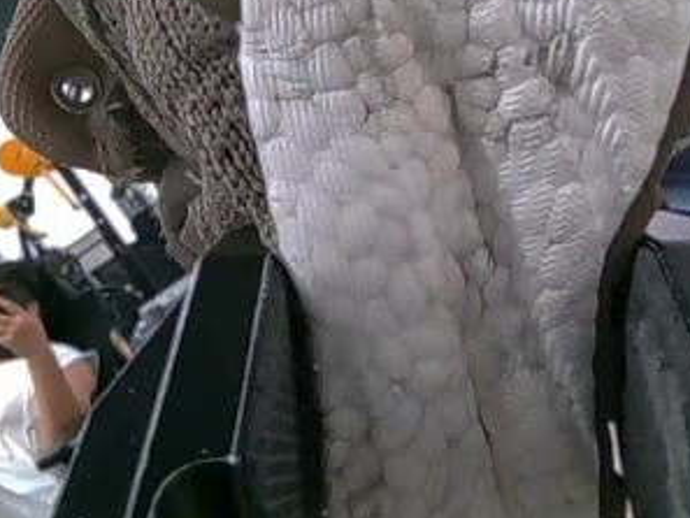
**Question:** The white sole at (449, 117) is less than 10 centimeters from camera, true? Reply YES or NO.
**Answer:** YES.

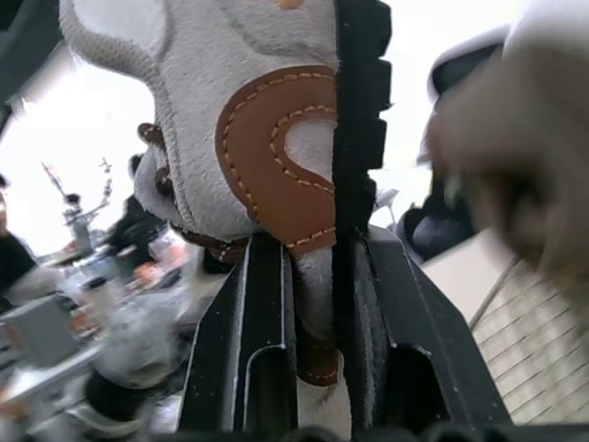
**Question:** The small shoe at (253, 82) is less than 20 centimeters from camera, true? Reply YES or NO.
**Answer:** YES.

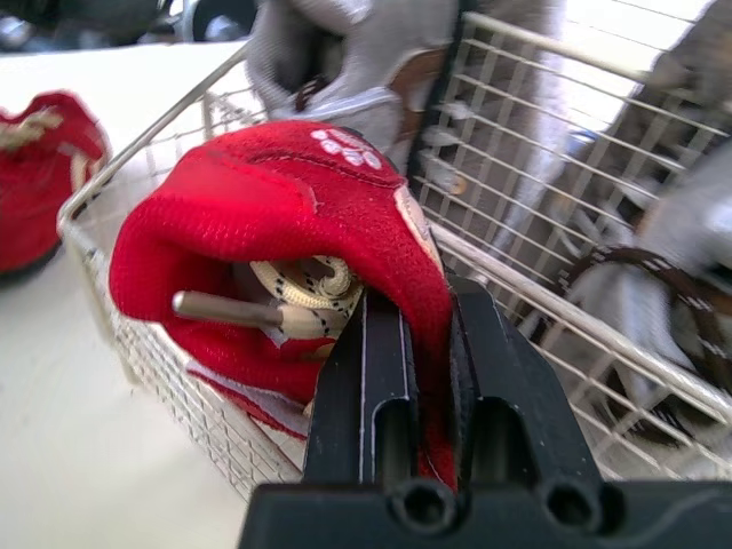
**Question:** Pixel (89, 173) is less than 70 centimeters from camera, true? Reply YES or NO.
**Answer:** YES.

